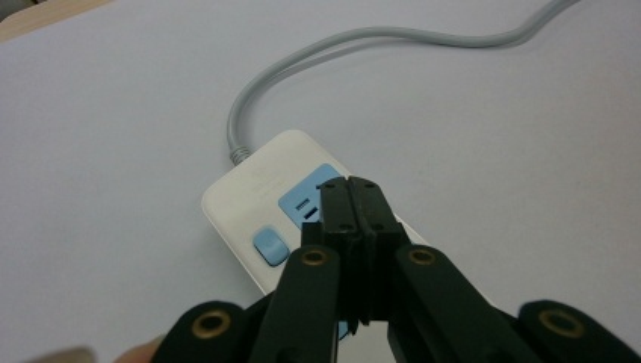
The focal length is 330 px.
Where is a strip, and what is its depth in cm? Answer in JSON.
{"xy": [250, 198], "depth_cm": 16.9}
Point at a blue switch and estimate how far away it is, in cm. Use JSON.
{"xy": [269, 244], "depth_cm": 15.5}
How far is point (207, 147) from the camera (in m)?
0.224
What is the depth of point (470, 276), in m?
0.170
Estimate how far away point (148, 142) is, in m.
0.232
